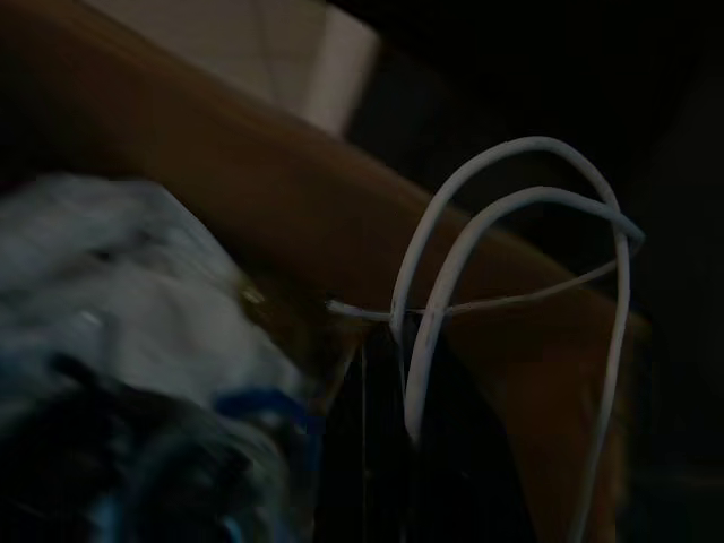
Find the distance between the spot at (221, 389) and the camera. Approx. 259mm.
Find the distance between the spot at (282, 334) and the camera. Approx. 291mm.
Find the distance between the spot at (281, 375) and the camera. Approx. 275mm.
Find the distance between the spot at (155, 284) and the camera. Approx. 277mm.
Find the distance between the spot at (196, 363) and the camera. Approx. 262mm.
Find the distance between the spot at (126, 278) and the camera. Approx. 274mm.
